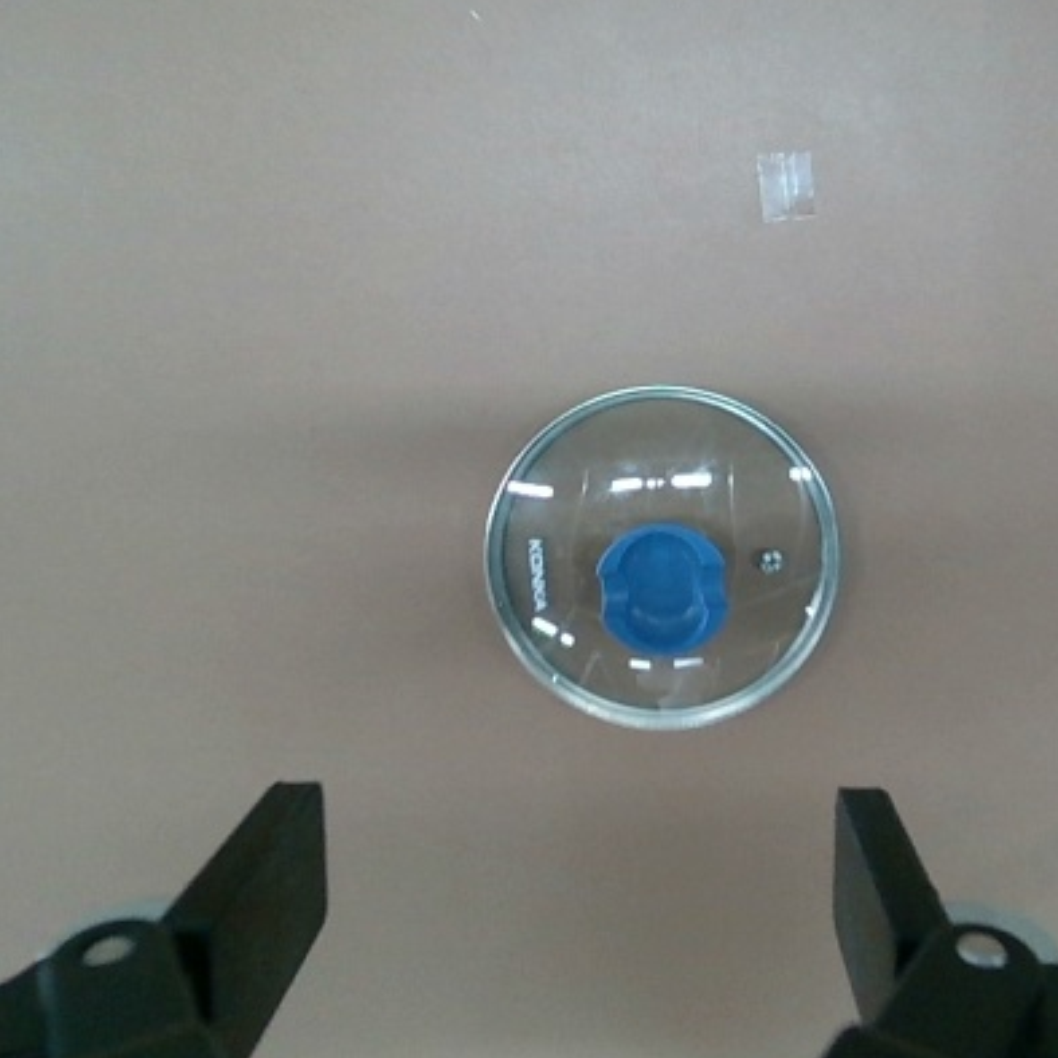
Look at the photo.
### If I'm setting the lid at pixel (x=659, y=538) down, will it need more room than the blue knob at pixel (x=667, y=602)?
yes

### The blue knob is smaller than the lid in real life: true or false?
true

